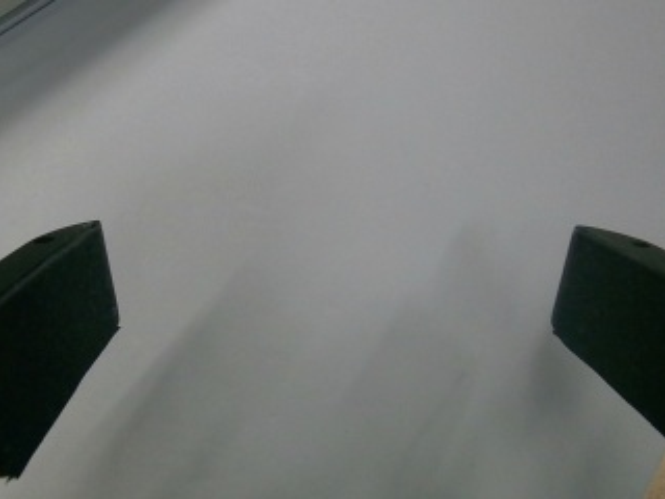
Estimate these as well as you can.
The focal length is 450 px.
> What's the distance to pixel 395,414 from the camera position?
(A) 7 centimeters
(B) 11 centimeters
B
> How far does the camera sit from pixel 331,466?
(A) 11 centimeters
(B) 20 centimeters
A
> Which one is closer up, pixel 46,319 or pixel 285,466?
(A) pixel 46,319
(B) pixel 285,466
A
> How far is pixel 331,466 to pixel 395,414?
2 centimeters
